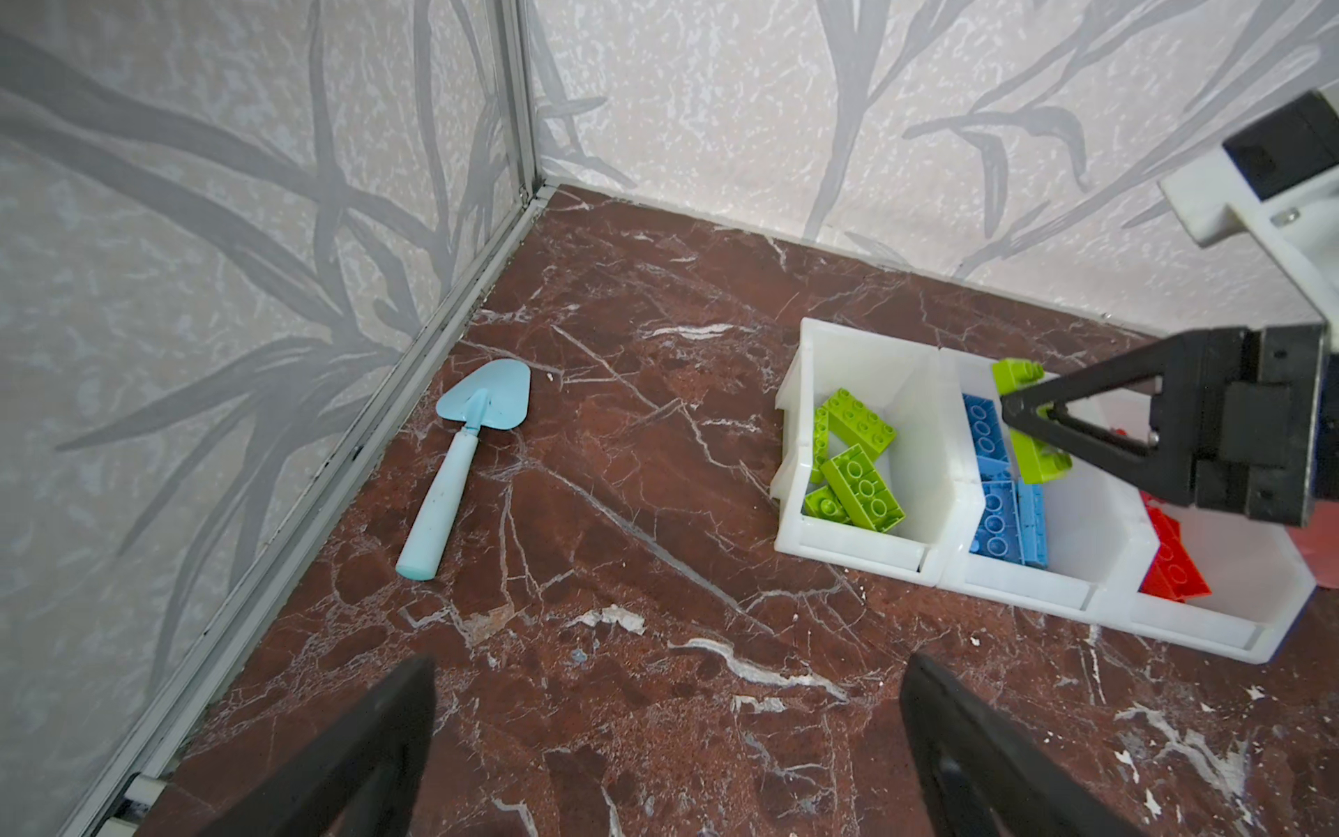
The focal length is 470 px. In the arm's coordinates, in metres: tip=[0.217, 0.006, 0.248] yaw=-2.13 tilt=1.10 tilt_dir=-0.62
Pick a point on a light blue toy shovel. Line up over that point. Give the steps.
Light blue toy shovel: pixel (471, 448)
Going straight down, the gripper lands at: (615, 753)
Offset right in the image ≈ -0.123 m
Offset up in the image ≈ 0.183 m
Image right, in the arm's axes = (cos(yaw), sin(yaw)) = (cos(-2.13), sin(-2.13)) = (-0.531, -0.848)
Image up, in the arm's axes = (-sin(yaw), cos(yaw)) = (0.848, -0.531)
Move = offset right × image right + offset up × image up = -0.123 × (-0.531, -0.848) + 0.183 × (0.848, -0.531) = (0.220, 0.007) m
Goal = tip + move = (0.217, 0.006) + (0.220, 0.007) = (0.437, 0.013) m
Distance to move = √(0.220² + 0.007²) = 0.220 m
Lined up before moving (within 0.02 m)? 0.220 ≥ 0.02, so no
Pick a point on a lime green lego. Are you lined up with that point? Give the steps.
Lime green lego: pixel (1040, 457)
Going straight down, the gripper lands at: (615, 753)
Offset right in the image ≈ 0.214 m
Offset up in the image ≈ 0.116 m
Image right, in the arm's axes = (cos(yaw), sin(yaw)) = (cos(-2.13), sin(-2.13)) = (-0.531, -0.848)
Image up, in the arm's axes = (-sin(yaw), cos(yaw)) = (0.848, -0.531)
Move = offset right × image right + offset up × image up = 0.214 × (-0.531, -0.848) + 0.116 × (0.848, -0.531) = (-0.015, -0.243) m
Goal = tip + move = (0.217, 0.006) + (-0.015, -0.243) = (0.202, -0.237) m
Distance to move = √((-0.015)² + (-0.243)²) = 0.243 m
Lined up (within 0.02 m)? 0.243 ≥ 0.02, so no
